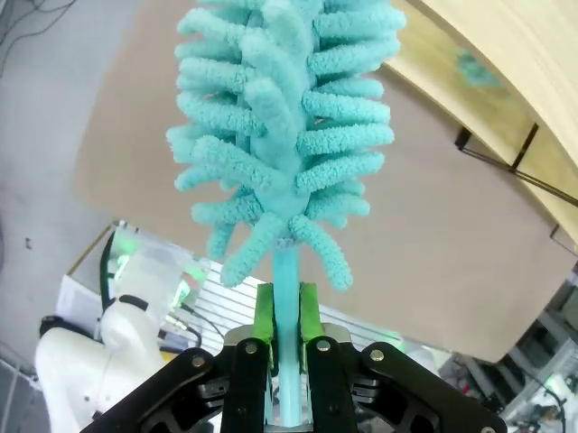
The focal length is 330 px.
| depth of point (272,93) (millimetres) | 85 |
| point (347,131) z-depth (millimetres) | 100 |
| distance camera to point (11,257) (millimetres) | 1496 |
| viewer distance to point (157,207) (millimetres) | 536 |
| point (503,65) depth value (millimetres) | 159 |
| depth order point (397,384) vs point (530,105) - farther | point (530,105) |
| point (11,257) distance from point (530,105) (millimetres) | 2337 |
